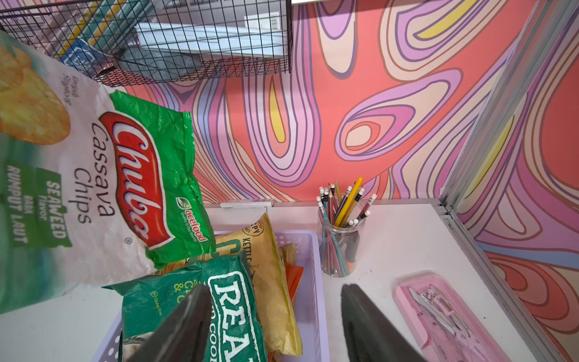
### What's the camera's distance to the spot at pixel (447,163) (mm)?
516 millimetres

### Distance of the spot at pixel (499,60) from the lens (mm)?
384 millimetres

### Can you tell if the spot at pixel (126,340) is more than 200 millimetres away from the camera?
yes

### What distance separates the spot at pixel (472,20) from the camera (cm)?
35.7 centimetres

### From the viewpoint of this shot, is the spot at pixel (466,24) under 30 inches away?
yes

